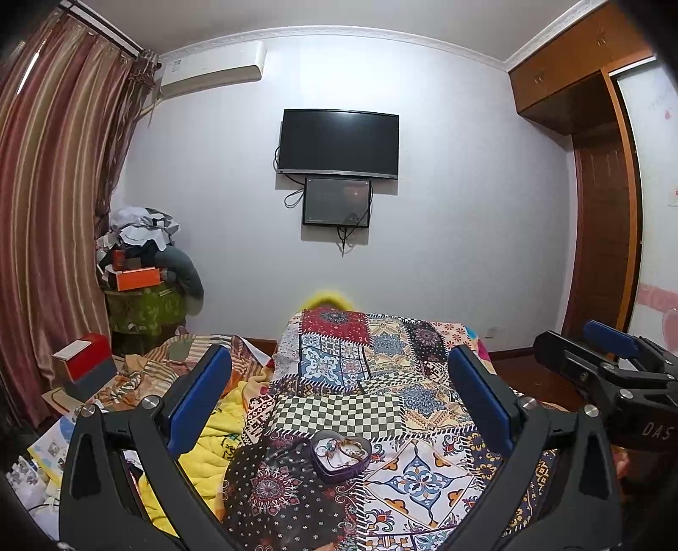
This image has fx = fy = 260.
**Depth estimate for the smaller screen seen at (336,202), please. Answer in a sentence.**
The camera is separated from the smaller screen seen at (336,202) by 148.1 cm.

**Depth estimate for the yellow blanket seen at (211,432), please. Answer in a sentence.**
The camera is separated from the yellow blanket seen at (211,432) by 40.8 cm.

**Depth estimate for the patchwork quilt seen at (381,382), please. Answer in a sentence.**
The camera is separated from the patchwork quilt seen at (381,382) by 65.1 cm.

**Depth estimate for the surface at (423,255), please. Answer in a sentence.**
The camera is separated from the surface at (423,255) by 162.7 cm.

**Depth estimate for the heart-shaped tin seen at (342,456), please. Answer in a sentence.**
The camera is separated from the heart-shaped tin seen at (342,456) by 33.6 cm.

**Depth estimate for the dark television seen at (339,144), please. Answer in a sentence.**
The camera is separated from the dark television seen at (339,144) by 143.2 cm.

